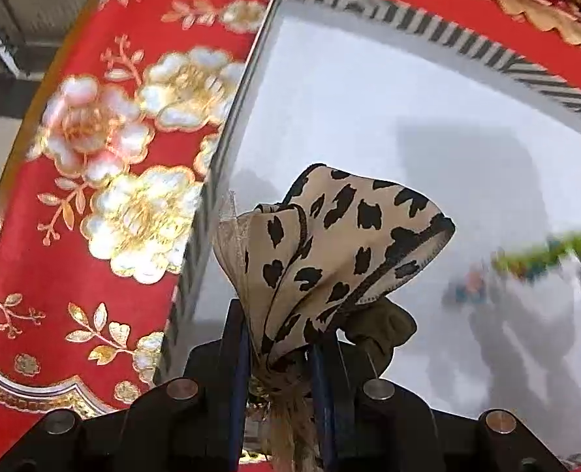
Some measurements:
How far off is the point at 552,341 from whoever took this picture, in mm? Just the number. 197
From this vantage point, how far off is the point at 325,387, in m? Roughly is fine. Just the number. 0.08
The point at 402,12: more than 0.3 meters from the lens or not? no
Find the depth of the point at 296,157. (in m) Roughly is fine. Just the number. 0.20
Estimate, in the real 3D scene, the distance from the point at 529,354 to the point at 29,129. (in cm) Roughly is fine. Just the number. 30
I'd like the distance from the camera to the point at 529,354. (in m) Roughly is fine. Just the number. 0.19
